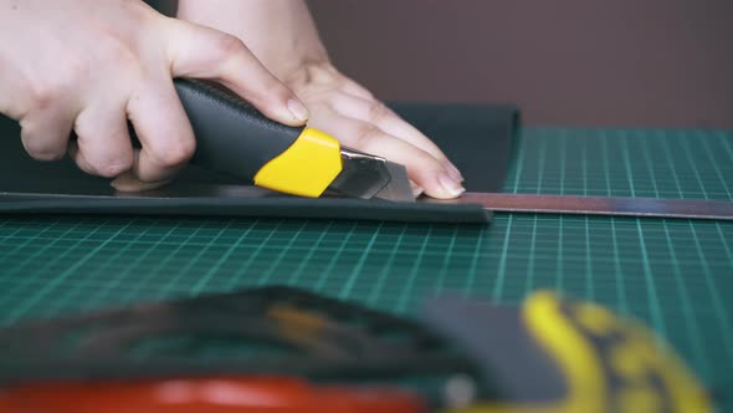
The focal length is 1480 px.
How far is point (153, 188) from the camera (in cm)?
64.9
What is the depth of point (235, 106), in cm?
61.8
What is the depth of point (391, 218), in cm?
60.6
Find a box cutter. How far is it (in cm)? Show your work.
Position in the image: (281, 151)
Opposite edges: (184, 108), (413, 200)
Apparent size = sqrt((413 - 184)**2 + (200 - 108)**2) = 247 px
Physical size ~ 10.3 cm
Distance from the camera = focal length * physical size / apparent size = 1480 * 10.3 / 247 = 61.7 cm
